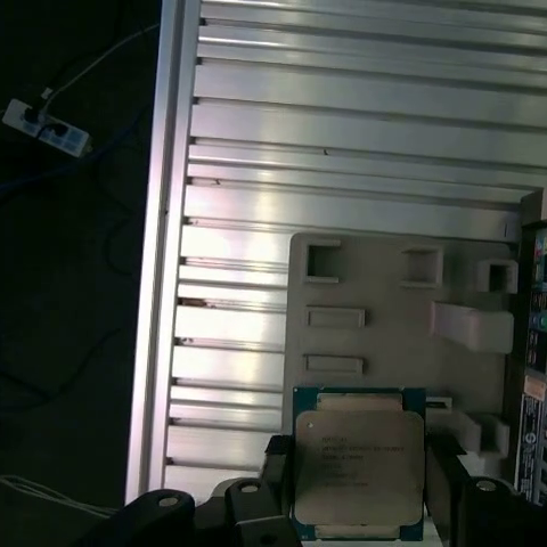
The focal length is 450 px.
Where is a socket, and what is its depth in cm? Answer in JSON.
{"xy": [71, 139], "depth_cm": 122.7}
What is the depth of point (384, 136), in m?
0.447
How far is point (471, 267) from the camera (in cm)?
44.2
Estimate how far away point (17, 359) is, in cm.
123.3
